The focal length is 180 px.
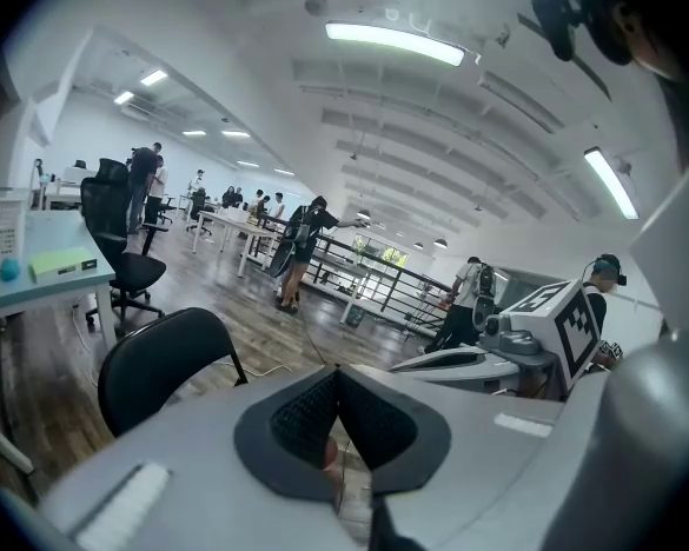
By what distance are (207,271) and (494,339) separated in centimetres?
305.2

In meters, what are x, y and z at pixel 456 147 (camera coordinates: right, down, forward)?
(2.324, -2.632, 2.857)

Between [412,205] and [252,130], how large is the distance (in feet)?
16.406

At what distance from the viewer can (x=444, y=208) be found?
5.171 meters

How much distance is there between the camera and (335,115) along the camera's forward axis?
3.225m

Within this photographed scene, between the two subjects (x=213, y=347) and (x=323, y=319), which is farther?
(x=323, y=319)

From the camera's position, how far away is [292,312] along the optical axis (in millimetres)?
2172

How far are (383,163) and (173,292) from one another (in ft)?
17.990

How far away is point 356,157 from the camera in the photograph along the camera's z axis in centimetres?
362.2

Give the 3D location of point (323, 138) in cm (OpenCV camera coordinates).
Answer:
(-53.7, -368.5, 403.5)

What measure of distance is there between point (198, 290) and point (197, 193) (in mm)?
3638

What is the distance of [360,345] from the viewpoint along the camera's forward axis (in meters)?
2.087

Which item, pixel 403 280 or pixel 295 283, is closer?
pixel 295 283

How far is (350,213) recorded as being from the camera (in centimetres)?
606.8

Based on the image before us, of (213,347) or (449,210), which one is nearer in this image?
(213,347)

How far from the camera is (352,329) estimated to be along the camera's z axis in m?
2.437

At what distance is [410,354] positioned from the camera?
226.6 centimetres
